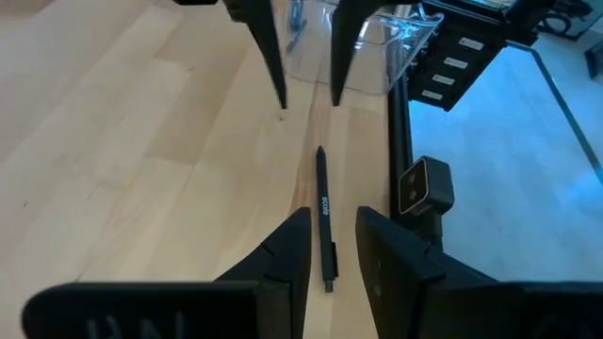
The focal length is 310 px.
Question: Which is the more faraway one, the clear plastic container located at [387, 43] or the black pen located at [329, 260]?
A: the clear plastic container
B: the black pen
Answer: A

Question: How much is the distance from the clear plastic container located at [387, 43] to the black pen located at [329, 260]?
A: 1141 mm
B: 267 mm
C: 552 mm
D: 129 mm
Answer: B

